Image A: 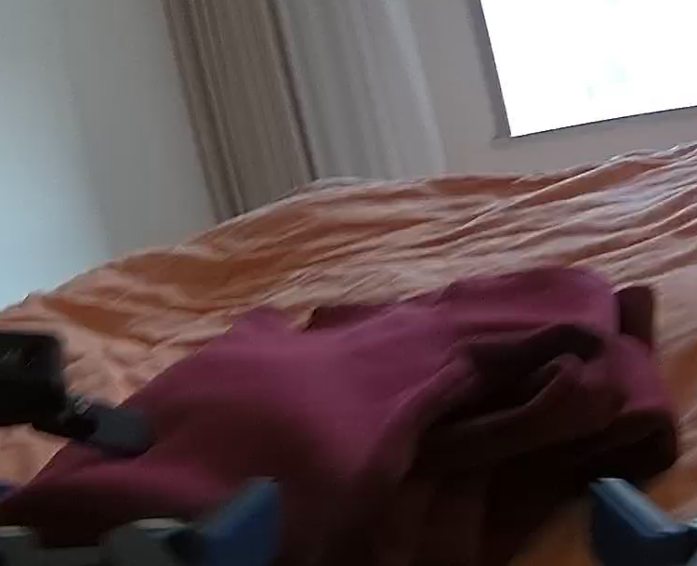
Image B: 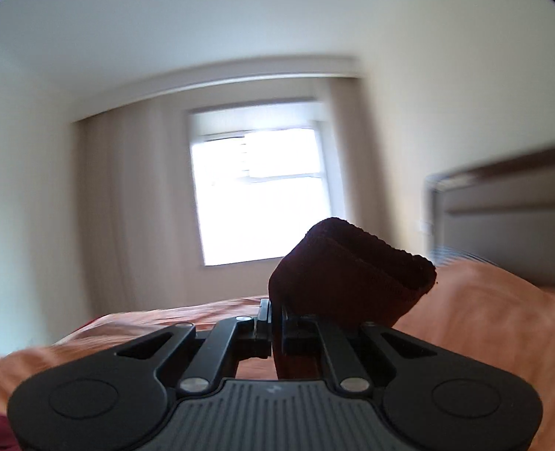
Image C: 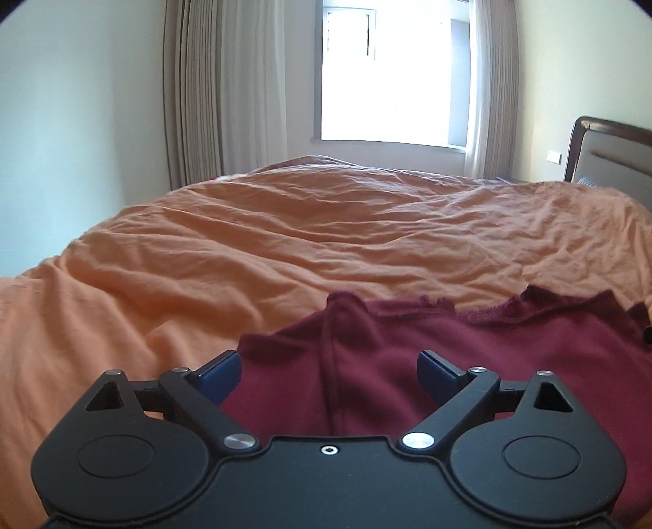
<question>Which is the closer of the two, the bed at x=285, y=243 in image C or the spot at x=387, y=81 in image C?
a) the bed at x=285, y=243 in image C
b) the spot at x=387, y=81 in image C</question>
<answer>a)</answer>
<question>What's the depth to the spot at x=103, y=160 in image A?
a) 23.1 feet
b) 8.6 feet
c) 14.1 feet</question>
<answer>b)</answer>
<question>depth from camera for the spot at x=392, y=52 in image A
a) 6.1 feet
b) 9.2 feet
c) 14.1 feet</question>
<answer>b)</answer>
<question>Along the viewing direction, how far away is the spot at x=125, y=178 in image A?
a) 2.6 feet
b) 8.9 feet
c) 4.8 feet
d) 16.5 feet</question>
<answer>b)</answer>
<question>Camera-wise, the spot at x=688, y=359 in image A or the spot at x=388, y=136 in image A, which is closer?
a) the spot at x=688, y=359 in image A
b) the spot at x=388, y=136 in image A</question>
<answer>a)</answer>
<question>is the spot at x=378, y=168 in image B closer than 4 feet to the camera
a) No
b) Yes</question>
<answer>a)</answer>
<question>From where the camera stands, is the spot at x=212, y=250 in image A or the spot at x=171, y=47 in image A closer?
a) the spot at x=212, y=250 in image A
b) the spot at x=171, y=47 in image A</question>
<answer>a)</answer>
